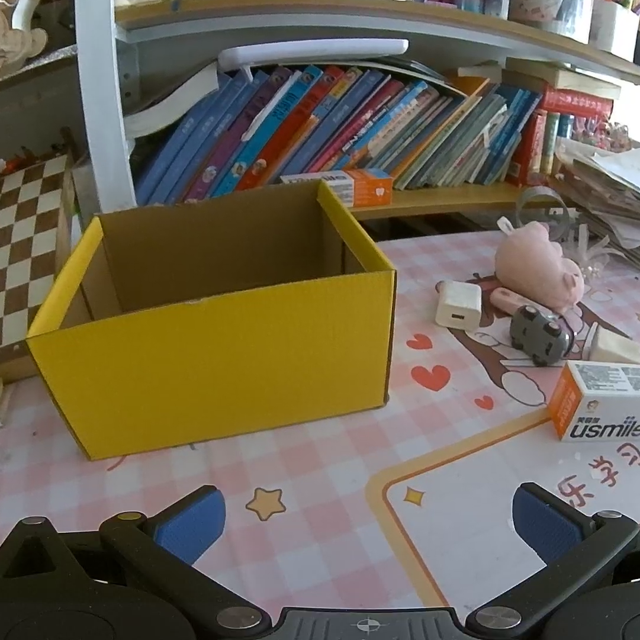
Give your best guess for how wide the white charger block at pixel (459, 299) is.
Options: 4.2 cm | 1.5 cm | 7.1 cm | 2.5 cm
4.2 cm
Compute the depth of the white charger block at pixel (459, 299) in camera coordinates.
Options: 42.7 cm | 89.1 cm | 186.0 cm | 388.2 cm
42.7 cm
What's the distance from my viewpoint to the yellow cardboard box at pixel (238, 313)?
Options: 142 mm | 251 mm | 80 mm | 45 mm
251 mm
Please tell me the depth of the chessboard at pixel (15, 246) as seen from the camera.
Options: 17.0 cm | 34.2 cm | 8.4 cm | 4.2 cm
34.2 cm
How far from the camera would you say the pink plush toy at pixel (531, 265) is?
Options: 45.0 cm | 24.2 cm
45.0 cm
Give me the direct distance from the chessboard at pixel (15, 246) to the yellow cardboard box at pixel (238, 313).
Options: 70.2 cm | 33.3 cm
33.3 cm
